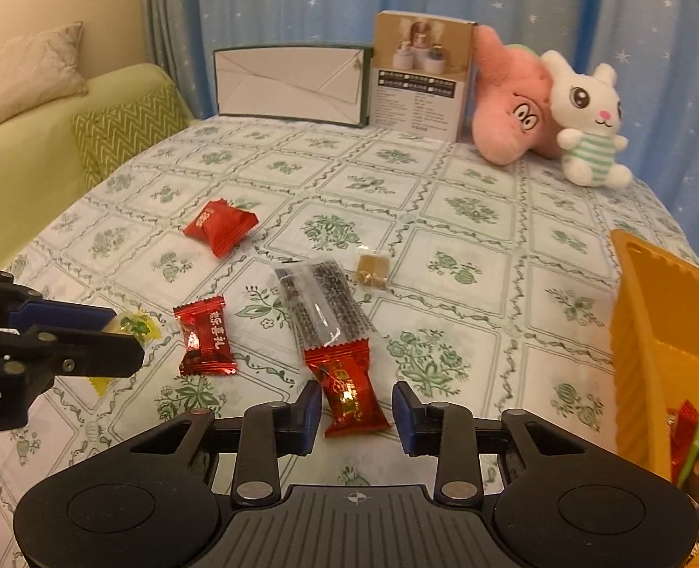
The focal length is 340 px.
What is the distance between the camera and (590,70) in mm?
419

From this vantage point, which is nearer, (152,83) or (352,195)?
(352,195)

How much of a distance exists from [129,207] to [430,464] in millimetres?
369

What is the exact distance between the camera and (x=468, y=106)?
43.1 centimetres

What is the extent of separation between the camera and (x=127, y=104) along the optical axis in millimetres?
897

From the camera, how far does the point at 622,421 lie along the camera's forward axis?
0.14 metres

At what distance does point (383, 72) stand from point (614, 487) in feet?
1.68

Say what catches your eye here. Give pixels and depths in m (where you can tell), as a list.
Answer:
- red-and-gold candy [346,389]: 0.157 m
- dark red candy [206,338]: 0.184 m
- wrapped sweets [696,445]
- bright red pillow pack [219,224]: 0.252 m
- orange tray [646,338]: 0.123 m
- small brown sweet [372,267]: 0.236 m

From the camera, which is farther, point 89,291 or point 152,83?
point 152,83

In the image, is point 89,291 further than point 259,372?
Yes

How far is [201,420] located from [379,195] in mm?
275

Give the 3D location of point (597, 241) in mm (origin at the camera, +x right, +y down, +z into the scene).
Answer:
(249, -48, 287)

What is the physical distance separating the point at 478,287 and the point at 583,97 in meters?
0.32

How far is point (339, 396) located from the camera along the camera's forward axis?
15.5 cm

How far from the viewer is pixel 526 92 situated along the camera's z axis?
37.5cm

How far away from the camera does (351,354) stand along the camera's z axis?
0.17m

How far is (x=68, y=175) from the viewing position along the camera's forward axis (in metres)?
0.85

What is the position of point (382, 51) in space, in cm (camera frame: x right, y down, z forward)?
(4.4, -32.5, 40.7)
